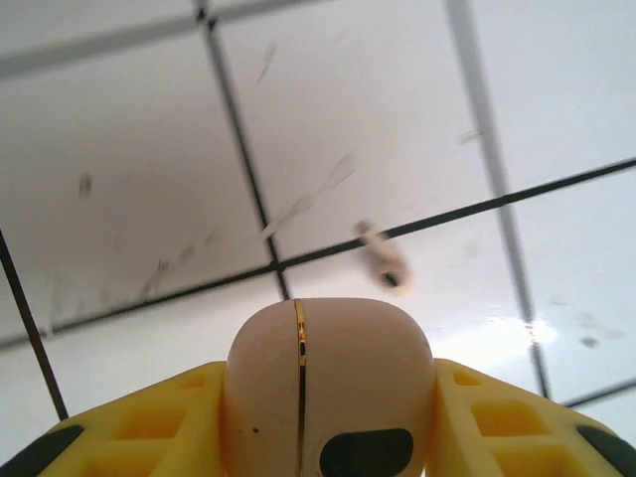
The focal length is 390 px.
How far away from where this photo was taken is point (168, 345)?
0.160 metres

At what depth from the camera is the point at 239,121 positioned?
15.5 cm

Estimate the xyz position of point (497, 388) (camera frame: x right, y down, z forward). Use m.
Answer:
(0.034, 0.027, 0.073)

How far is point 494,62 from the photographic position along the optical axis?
0.163 m

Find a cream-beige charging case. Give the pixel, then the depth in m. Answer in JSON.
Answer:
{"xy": [360, 323], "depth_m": 0.075}

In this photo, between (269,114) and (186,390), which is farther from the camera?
(269,114)

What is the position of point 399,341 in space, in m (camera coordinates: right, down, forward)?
(0.016, 0.019, 0.074)

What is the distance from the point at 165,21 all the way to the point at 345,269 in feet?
0.394

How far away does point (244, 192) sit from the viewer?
6.21 inches

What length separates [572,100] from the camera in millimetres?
168

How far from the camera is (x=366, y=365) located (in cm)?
7.1

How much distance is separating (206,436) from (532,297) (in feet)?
0.517

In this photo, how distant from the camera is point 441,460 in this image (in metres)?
0.066

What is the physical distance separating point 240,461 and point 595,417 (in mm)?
185

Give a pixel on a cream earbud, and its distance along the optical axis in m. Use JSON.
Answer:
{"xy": [383, 261], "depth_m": 0.163}

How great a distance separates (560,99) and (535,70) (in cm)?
1.7

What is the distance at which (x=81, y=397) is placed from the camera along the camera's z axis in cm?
15.8

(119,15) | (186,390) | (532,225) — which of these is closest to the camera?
(186,390)
